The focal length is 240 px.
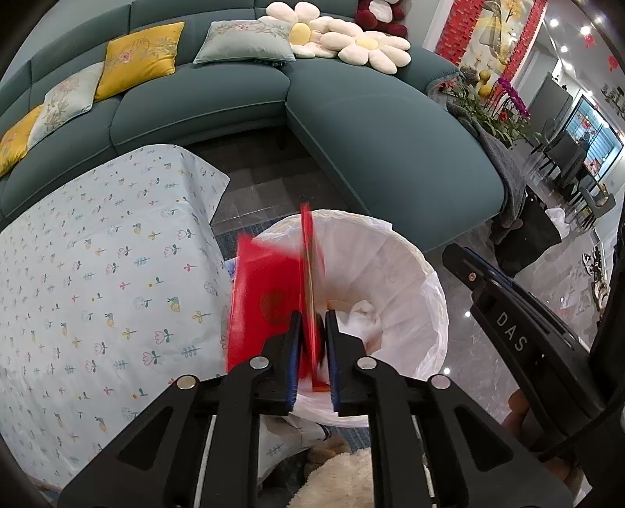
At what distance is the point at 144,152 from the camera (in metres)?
0.352

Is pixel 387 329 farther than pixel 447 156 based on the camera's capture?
No

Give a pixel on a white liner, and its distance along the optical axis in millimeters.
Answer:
(395, 258), 319 millimeters

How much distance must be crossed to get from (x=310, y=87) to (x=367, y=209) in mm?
520

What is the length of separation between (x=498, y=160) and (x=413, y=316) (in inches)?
29.70

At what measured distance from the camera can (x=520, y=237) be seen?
0.812 m

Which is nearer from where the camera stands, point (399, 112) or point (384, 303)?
point (384, 303)

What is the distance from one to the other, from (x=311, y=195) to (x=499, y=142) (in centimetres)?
83.6

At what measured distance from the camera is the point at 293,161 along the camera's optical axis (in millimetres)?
1034

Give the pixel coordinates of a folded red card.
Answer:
(270,297)

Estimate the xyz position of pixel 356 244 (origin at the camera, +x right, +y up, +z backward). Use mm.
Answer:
(60, 14, -336)

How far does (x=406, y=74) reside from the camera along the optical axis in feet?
3.129

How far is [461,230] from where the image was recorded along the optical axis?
1.777 ft

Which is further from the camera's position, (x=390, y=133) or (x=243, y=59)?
(x=243, y=59)

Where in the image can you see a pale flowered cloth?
[98, 281]

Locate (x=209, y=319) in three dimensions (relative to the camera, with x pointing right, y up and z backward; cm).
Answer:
(-10.9, -6.9, -23.1)

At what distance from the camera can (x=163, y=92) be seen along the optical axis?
0.583 meters

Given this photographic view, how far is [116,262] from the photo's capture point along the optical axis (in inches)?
9.39

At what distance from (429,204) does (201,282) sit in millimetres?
469

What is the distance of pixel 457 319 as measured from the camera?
77.1 centimetres
